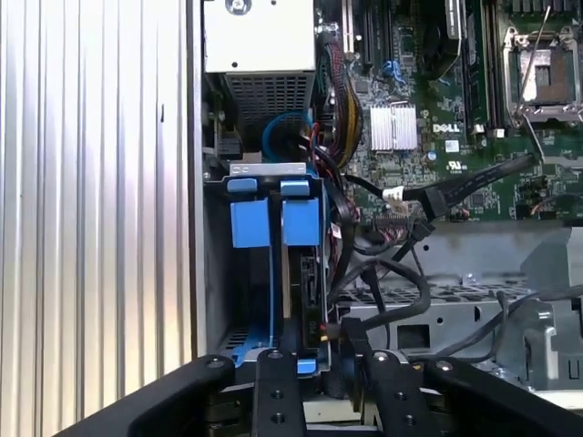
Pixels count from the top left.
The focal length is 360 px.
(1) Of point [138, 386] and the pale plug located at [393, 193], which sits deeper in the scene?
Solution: Point [138, 386]
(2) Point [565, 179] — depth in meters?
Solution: 0.351 m
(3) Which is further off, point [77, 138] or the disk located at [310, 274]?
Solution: Point [77, 138]
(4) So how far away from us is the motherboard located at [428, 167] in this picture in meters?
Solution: 0.346 m
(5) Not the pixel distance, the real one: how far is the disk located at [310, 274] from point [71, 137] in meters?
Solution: 0.297 m
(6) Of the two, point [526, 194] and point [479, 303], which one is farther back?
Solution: Point [526, 194]
